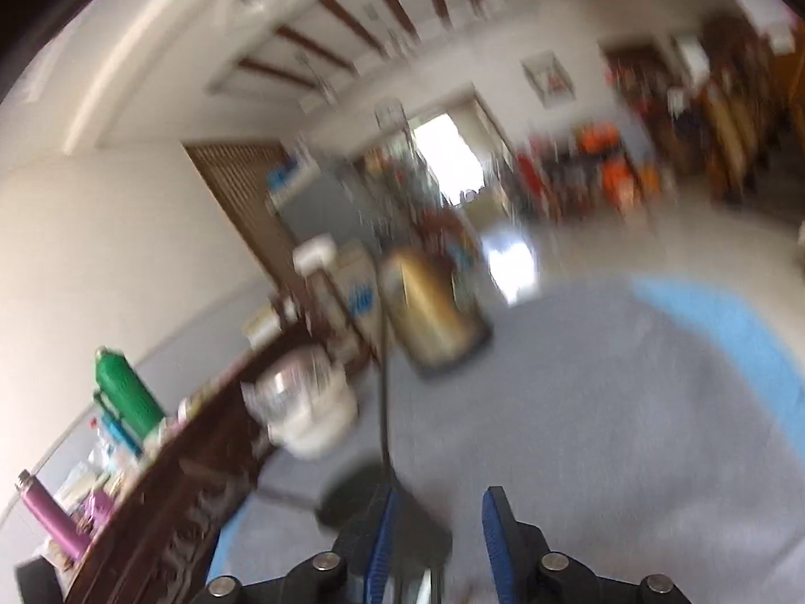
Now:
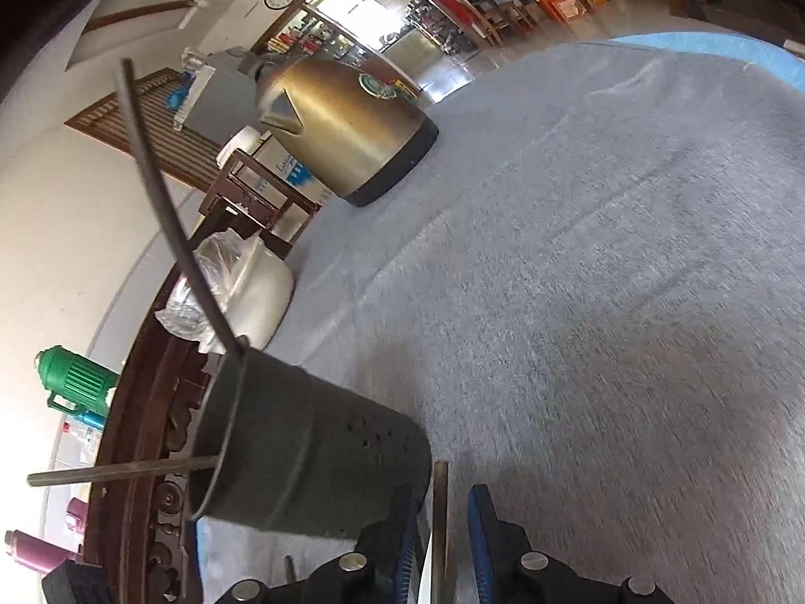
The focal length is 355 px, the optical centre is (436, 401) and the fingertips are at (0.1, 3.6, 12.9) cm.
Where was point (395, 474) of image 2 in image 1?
[420, 544]
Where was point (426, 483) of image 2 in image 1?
[446, 553]
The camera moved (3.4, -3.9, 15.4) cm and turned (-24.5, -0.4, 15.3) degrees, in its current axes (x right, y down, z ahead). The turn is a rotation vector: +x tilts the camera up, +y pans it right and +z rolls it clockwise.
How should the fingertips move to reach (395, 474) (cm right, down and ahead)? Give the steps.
Same point in image 1: (420, 544)
Lens distortion: too large to triangulate
Depth: about 16.3 cm
Right of the camera = (x - centre x) * depth / focal length = (395 - 436) * 16.3 / 355 = -1.9 cm
Down from the camera = (y - centre y) * depth / focal length = (474 - 401) * 16.3 / 355 = 3.4 cm
From the fingertips = (right, down, depth) - fingertips = (-1.9, 3.4, 16.3) - (0.1, 3.6, 12.9) = (-2.0, -0.2, 3.4) cm
Between the fingers? no
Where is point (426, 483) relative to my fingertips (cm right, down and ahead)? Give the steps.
Same point in image 1: (446, 553)
Lens distortion: too large to triangulate
Depth: about 17.5 cm
Right of the camera = (x - centre x) * depth / focal length = (426 - 436) * 17.5 / 355 = -0.5 cm
Down from the camera = (y - centre y) * depth / focal length = (483 - 401) * 17.5 / 355 = 4.0 cm
From the fingertips = (right, down, depth) - fingertips = (-0.5, 4.0, 17.5) - (0.1, 3.6, 12.9) = (-0.6, 0.4, 4.6) cm
Between the fingers? no
